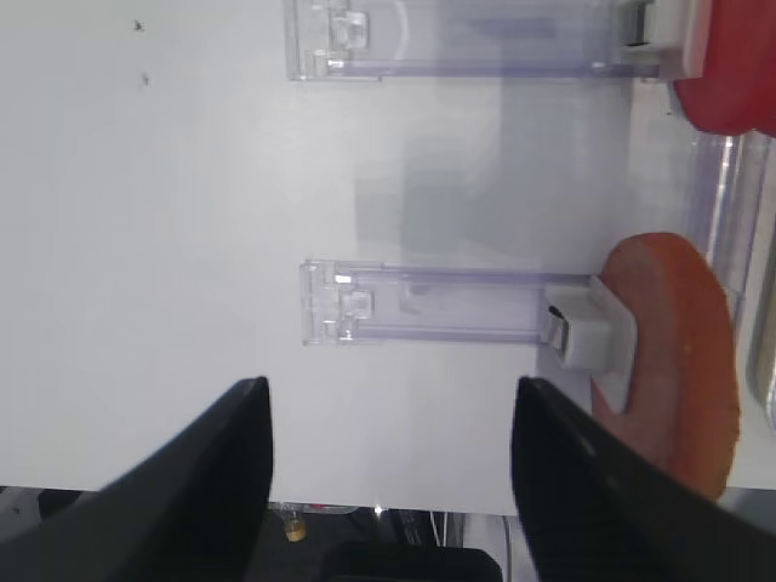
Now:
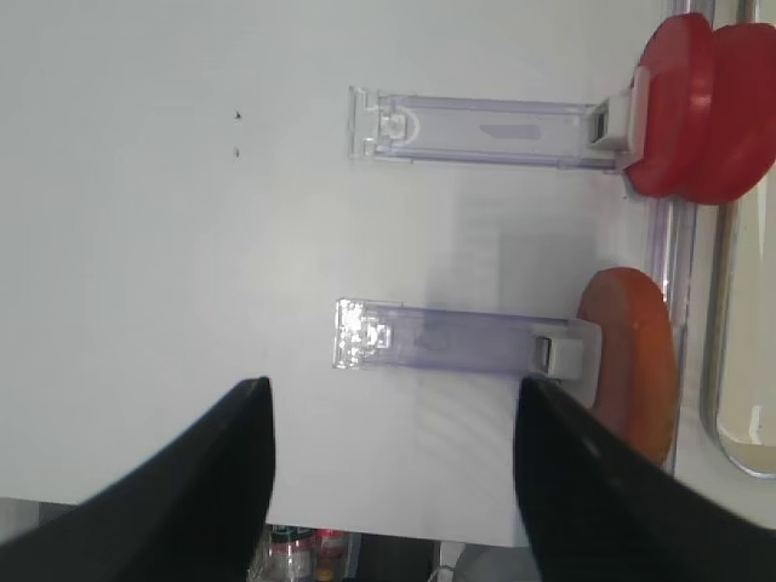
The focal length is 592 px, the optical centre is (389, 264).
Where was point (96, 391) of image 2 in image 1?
[34, 379]
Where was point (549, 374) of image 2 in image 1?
[566, 362]
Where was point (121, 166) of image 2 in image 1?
[2, 110]
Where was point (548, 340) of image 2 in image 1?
[564, 321]
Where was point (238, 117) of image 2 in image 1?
[139, 27]
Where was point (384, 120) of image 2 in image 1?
[338, 22]
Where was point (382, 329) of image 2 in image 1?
[360, 296]
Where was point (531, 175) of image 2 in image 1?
[544, 90]
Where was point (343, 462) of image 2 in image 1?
[327, 441]
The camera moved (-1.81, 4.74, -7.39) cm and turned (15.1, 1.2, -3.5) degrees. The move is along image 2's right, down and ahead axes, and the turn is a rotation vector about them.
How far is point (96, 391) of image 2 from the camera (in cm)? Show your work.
Match in image 1: (34, 379)
Lens distortion: small
Corrected for the turn = (34, 379) rotated by (-15.1, -1.2, 3.5) degrees = (-28, 531)
Parallax in y = 531 - 391 = 140 px
Pixels from centre = 531 - 264 = 267 px
Depth = (focal length * move down - pixels from centre * move ahead) / parallax = (592 * 4.74 - 267 * (-7.39)) / 140 = (2806.08 - (-1973.13)) / 140 = 4779.21 / 140 = 34.1 cm
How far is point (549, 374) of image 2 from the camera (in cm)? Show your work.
Match in image 1: (566, 362)
Lens distortion: small
Corrected for the turn = (566, 362) rotated by (-15.1, -1.2, 3.5) degrees = (555, 544)
Parallax in y = 544 - 374 = 170 px
Pixels from centre = 544 - 264 = 280 px
Depth = (focal length * move down - pixels from centre * move ahead) / parallax = (592 * 4.74 - 280 * (-7.39)) / 170 = (2806.08 - (-2069.2)) / 170 = 4875.28 / 170 = 28.7 cm
